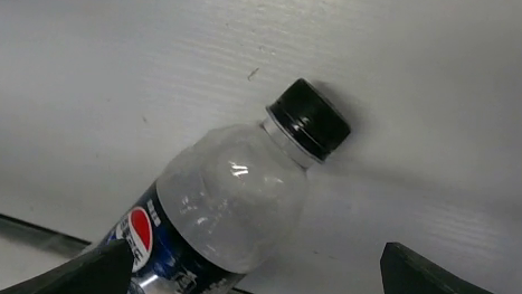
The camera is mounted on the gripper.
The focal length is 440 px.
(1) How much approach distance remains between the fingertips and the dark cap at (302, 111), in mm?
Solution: 49 mm
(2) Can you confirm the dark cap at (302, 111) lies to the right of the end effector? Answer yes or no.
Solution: Yes
